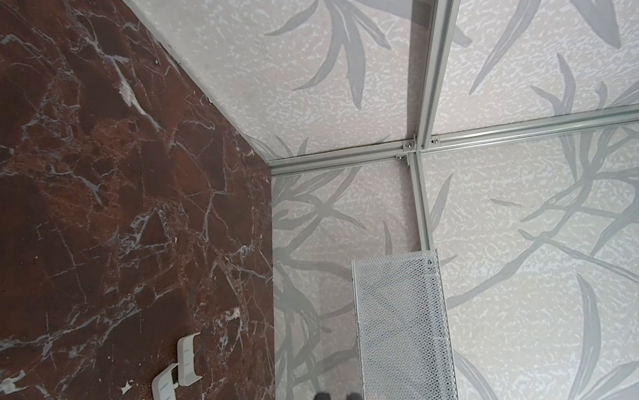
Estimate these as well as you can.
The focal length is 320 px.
pixel (411, 271) vs pixel (77, 152) nearer:
pixel (77, 152)
measured depth of pixel (617, 118):
0.69 metres
farther from camera (pixel (222, 284) vs pixel (421, 146)):
pixel (421, 146)
lens-to-pixel (588, 173) distance:
0.69 metres
viewer distance to pixel (437, 363):
0.61 metres
